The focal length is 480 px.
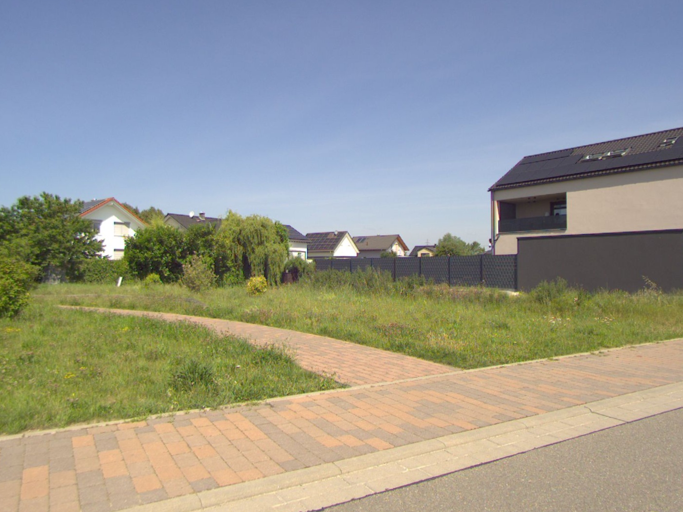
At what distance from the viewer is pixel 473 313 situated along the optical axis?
12052mm

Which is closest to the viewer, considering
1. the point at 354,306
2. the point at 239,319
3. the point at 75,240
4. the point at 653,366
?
the point at 653,366

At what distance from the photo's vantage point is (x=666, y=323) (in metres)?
11.0

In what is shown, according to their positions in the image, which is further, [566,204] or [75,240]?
[75,240]

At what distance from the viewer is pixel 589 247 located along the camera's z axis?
27268mm

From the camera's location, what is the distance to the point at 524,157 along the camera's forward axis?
119ft

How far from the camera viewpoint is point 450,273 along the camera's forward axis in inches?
1340

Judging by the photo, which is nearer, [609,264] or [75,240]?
[609,264]

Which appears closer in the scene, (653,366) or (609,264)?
(653,366)

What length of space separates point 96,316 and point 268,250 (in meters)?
30.9

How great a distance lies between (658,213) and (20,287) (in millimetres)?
29553

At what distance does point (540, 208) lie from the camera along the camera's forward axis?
114ft

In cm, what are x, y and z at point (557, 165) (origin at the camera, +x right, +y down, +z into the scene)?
(1382, -563, 3215)

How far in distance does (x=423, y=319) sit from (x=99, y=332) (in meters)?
6.65

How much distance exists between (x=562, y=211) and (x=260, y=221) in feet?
80.3

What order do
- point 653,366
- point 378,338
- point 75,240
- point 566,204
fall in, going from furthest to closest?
point 75,240 → point 566,204 → point 378,338 → point 653,366

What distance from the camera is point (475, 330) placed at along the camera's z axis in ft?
31.5

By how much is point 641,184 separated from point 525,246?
664cm

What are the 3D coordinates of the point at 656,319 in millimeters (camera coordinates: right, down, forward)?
(7153, 1398, 11522)

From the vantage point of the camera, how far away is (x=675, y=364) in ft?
23.5

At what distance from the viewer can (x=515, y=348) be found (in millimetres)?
7676

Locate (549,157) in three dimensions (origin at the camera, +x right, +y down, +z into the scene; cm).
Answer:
(1423, -653, 3428)

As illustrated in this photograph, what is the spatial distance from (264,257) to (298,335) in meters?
34.6
